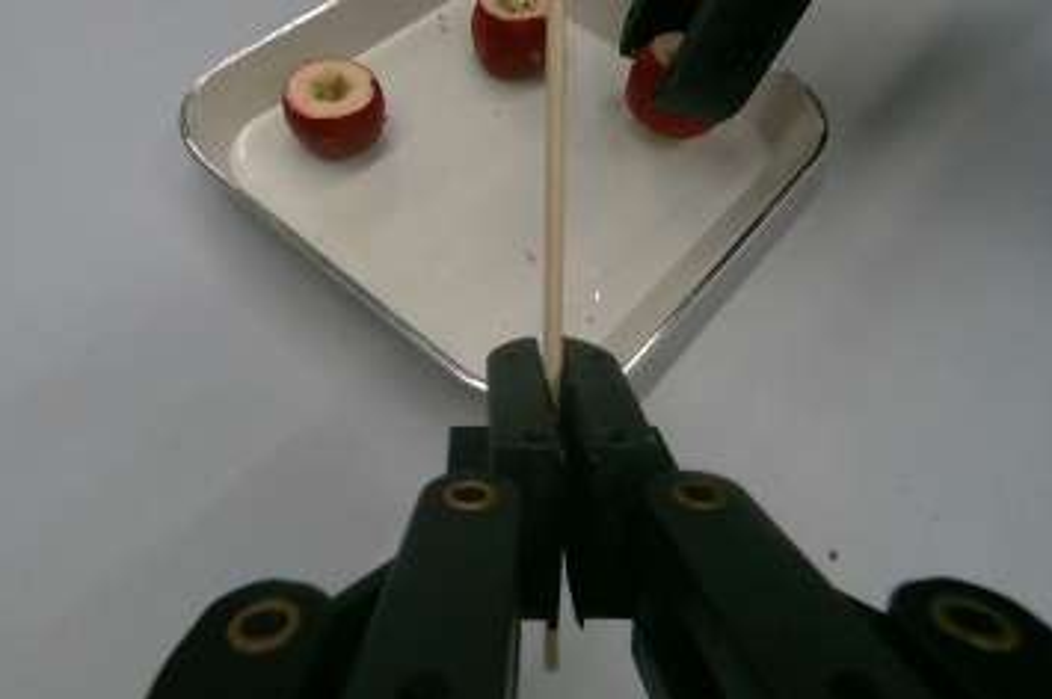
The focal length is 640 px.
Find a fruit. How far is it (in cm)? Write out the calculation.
Position in the image: (330, 96)
Edge pixels: (333, 57), (333, 158)
Apparent span = 158 - 57 = 101 px
Real span: about 3.1 cm
Distance = focal length * real span / apparent span = 640 * 3.1 / 101 = 19.6 cm
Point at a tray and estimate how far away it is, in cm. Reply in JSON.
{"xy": [413, 217], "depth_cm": 18.4}
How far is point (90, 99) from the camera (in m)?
0.207
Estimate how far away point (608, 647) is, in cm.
12.8
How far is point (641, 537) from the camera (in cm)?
7.3
